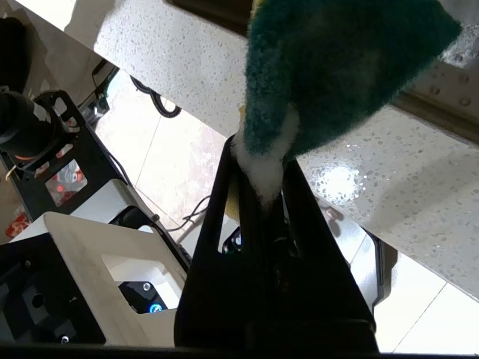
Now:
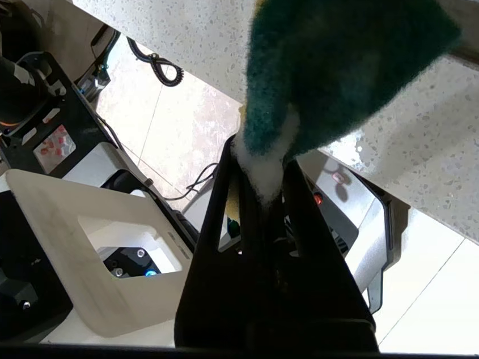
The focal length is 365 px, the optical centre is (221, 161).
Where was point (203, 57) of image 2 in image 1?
[216, 110]
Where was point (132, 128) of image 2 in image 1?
[129, 156]
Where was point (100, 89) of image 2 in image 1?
[98, 117]
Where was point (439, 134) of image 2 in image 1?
[426, 192]
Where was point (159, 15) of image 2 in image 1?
[176, 69]
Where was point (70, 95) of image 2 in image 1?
[83, 132]
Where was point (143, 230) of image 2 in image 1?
[153, 265]
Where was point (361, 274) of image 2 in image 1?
hidden
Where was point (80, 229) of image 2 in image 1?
[105, 267]
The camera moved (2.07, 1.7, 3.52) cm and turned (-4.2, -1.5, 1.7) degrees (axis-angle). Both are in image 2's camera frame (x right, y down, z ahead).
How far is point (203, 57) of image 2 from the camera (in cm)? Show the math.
Same point in image 1: (216, 110)
Lens distortion: small
Corrected for the turn = (216, 110) rotated by (4.2, 1.5, -1.7) degrees = (224, 82)
Disparity in y = 82 − 57 = 25 px
Pixels from centre = 82 − 161 = -79 px
Depth = (focal length × move down − pixels from centre × move ahead) / disparity = (365 × 1.7 − (-79) × 3.52) / 25 = (620.5 − (-278.08)) / 25 = 898.58 / 25 = 35.9 cm
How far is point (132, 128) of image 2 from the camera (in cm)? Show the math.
Same point in image 1: (129, 156)
Lens distortion: small
Corrected for the turn = (129, 156) rotated by (4.2, 1.5, -1.7) degrees = (138, 132)
Disparity in x = 138 − 132 = 6 px, too small to triangulate
Depth ≈ 173.7 cm
